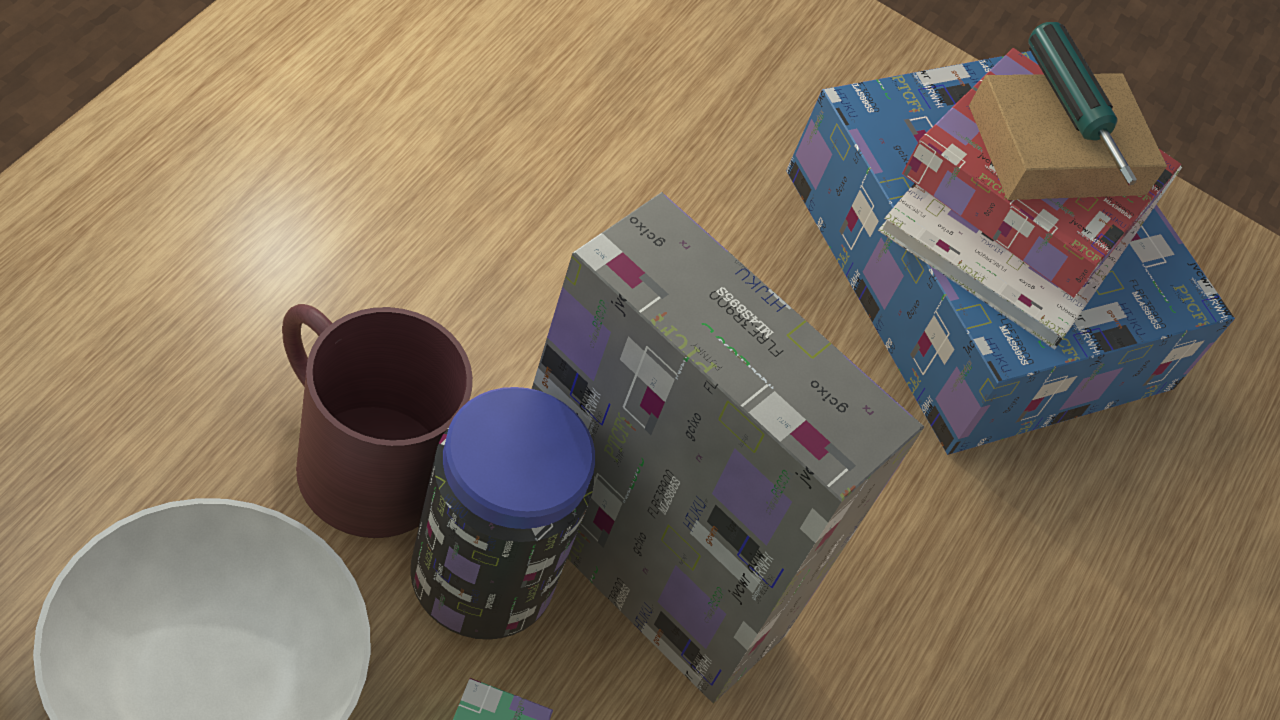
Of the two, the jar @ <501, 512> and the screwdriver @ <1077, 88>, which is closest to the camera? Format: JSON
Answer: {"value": "jar"}
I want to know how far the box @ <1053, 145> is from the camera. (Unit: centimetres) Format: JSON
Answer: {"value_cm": 95.7}
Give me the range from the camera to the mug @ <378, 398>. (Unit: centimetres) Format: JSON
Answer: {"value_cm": 93.2}
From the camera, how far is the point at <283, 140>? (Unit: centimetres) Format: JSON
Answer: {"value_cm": 103.5}
